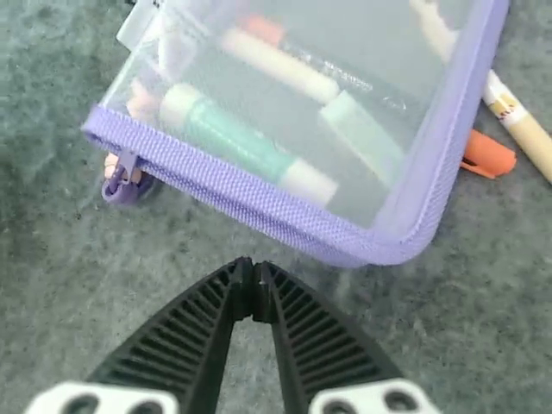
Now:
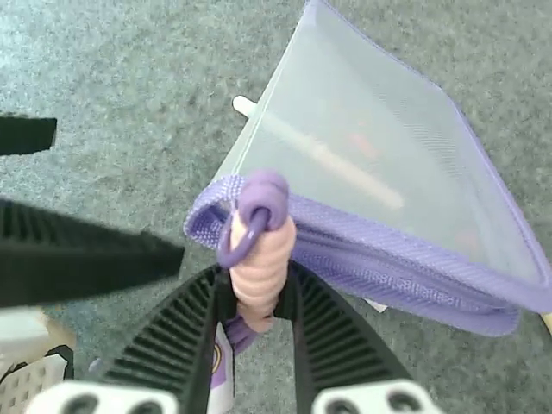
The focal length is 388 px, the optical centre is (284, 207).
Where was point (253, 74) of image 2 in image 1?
out of view
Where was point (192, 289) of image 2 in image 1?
on the gripper
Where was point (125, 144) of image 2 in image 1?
out of view
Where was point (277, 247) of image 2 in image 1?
moved
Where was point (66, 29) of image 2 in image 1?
out of view
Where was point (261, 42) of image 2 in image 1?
out of view
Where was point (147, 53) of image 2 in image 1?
out of view
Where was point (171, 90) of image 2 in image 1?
out of view
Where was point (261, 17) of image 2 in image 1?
out of view
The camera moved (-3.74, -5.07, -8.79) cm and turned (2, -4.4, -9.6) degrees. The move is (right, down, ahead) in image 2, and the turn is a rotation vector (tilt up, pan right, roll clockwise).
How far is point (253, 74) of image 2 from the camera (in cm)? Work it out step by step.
In image 1: out of view, so can't triangulate
Estimated depth ≈ 29.8 cm
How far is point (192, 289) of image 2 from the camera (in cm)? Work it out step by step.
In image 1: it moves with the camera, so can't triangulate
Estimated depth ≈ 11.1 cm
